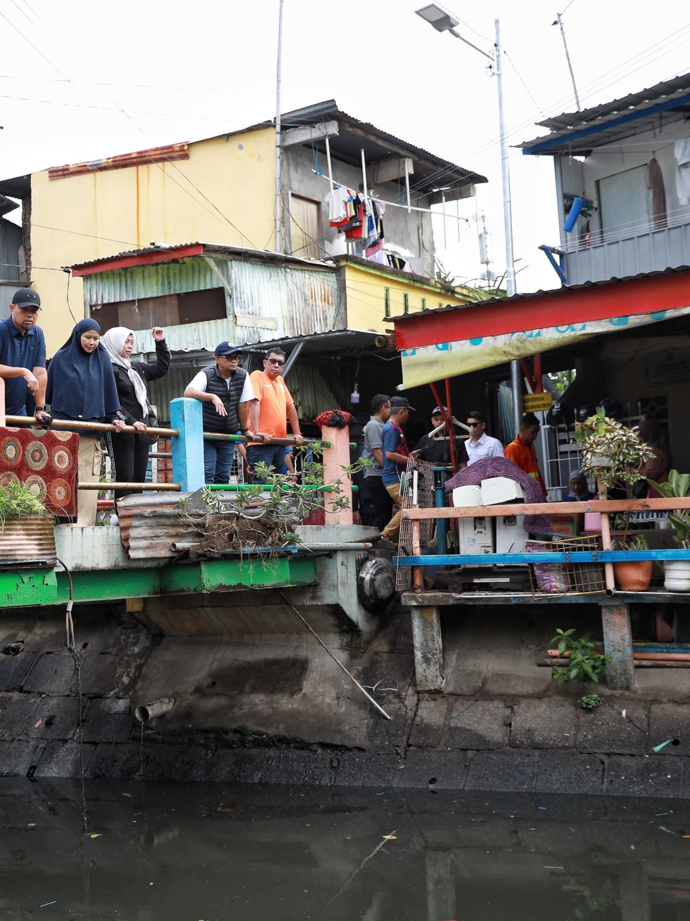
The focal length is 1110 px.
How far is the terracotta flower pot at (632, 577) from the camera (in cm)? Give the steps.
Edges: (614, 575), (651, 575)
Real span ≈ 28.8 cm
Span in pixels = 651 − 614 = 37 px
Depth = focal length × real span ÷ span in pixels = 1110 × 28.8 ÷ 37 = 864.0 cm
